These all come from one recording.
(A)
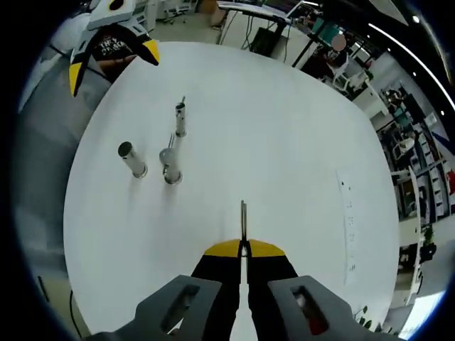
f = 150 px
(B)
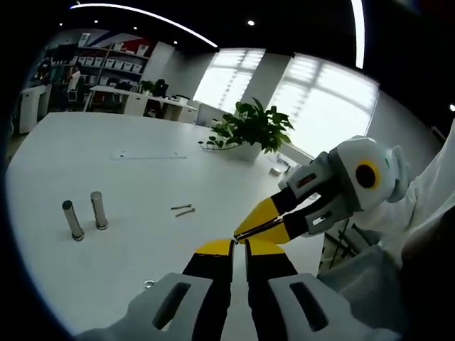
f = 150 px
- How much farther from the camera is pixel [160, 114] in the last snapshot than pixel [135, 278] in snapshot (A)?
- 310.3 centimetres.
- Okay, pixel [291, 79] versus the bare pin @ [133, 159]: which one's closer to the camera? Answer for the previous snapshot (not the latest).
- The bare pin @ [133, 159].
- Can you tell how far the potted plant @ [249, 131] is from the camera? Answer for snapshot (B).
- About 78.8 centimetres.
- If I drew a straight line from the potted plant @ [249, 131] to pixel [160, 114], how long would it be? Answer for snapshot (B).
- About 340.9 centimetres.
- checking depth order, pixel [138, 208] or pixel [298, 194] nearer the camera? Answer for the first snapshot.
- Pixel [138, 208].
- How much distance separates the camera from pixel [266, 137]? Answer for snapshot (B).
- About 77.9 centimetres.
